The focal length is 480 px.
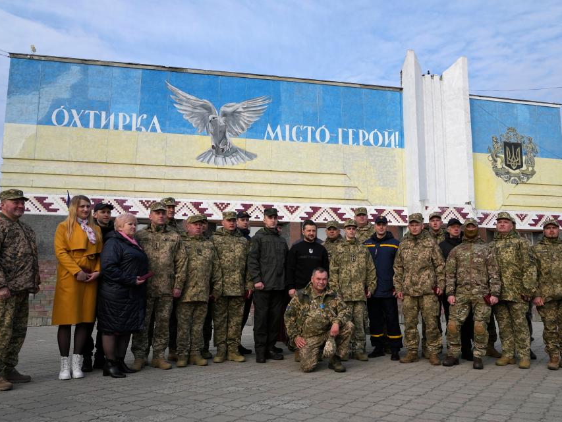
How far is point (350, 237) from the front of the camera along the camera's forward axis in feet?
22.6

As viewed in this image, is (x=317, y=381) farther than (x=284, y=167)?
No

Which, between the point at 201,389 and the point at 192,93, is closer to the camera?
the point at 201,389

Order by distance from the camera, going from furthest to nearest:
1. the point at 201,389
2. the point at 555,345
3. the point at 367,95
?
1. the point at 367,95
2. the point at 555,345
3. the point at 201,389

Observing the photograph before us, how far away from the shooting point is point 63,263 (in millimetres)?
5295

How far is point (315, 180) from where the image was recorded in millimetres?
17547

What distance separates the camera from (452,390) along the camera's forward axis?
4812mm

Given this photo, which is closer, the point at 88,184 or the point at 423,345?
the point at 423,345

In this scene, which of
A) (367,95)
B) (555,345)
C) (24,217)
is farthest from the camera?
(367,95)

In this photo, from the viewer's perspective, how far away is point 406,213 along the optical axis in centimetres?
1803

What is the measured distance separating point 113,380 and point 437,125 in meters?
16.6

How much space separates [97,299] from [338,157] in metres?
13.2

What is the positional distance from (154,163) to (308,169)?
17.8 ft

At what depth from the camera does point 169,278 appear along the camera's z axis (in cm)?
603

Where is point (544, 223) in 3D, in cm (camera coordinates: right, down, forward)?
(343, 16, 620)

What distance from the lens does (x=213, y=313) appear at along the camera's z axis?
6.62m

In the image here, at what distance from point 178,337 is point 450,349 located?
355 centimetres

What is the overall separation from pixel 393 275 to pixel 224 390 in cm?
324

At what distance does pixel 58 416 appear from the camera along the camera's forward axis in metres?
3.88

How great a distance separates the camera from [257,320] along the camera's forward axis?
6607 mm

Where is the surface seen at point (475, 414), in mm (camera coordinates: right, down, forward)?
(1594, 1666, 3912)

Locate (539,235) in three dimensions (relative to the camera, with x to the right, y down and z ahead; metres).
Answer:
(10.50, 1.00, 19.36)

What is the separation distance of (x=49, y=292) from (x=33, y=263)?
20.5 ft
